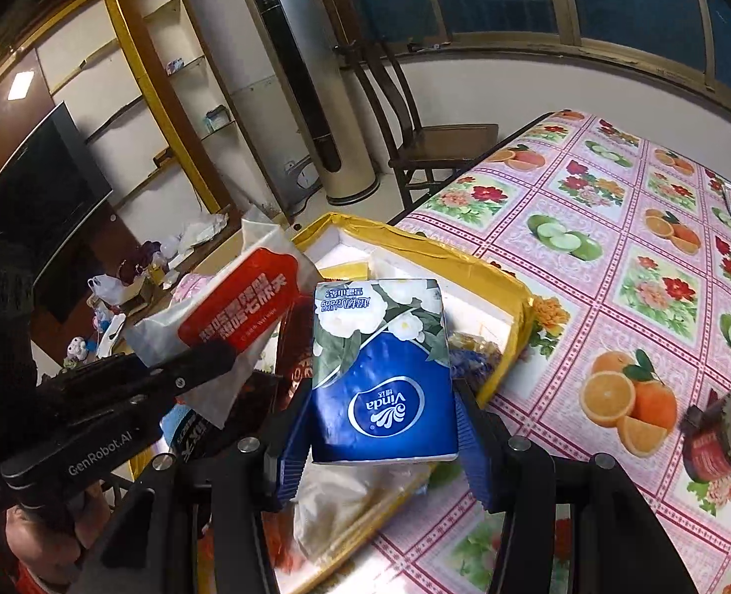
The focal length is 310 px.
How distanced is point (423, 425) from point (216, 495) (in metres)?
0.069

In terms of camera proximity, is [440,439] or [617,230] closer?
[440,439]

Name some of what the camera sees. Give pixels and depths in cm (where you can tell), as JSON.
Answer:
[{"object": "fruit-print tablecloth", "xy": [647, 262]}, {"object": "blue Vinda tissue pack", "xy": [381, 371], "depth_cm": 10.4}, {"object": "yellow-rimmed box", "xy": [423, 247]}, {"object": "dark red-labelled jar", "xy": [721, 441]}, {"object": "fruit-patterned tablecloth", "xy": [647, 287]}, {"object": "red label", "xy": [234, 307], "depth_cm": 15.0}]

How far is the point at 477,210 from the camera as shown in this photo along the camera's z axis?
0.315 meters

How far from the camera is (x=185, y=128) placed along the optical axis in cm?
110.3

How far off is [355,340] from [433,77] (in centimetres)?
152.4

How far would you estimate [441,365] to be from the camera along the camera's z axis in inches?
4.18

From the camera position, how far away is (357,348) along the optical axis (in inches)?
4.33

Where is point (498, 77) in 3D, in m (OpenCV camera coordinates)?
(0.545, -0.933, 0.957)

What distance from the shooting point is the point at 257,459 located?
6.9cm

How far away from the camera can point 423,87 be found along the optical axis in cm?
123.5

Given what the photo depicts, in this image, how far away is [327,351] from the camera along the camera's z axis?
0.366 ft

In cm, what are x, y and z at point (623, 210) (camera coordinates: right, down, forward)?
(29.6, -10.4, 24.9)

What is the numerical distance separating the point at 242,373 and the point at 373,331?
0.103 m

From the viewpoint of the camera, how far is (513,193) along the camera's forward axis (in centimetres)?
31.9

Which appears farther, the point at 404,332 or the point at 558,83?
the point at 558,83

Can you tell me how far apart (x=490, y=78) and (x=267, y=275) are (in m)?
1.365
